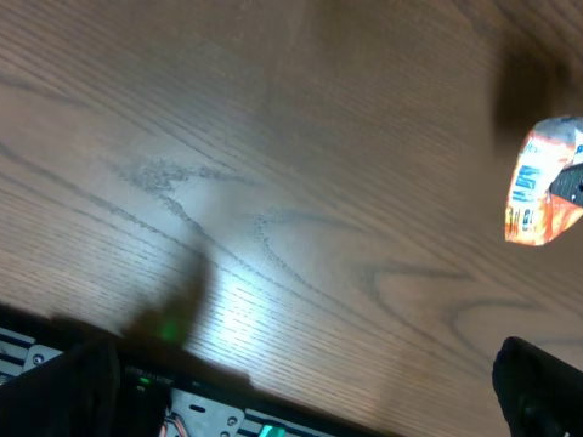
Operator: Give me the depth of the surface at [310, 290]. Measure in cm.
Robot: About 37.0 cm
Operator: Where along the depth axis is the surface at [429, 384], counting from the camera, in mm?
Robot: About 411 mm
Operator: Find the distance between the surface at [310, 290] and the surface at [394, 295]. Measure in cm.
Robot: About 8.1 cm
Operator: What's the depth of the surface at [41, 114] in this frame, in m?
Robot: About 0.311 m
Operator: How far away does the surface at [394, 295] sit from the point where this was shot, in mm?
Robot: About 375 mm
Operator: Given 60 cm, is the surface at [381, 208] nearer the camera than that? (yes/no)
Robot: Yes
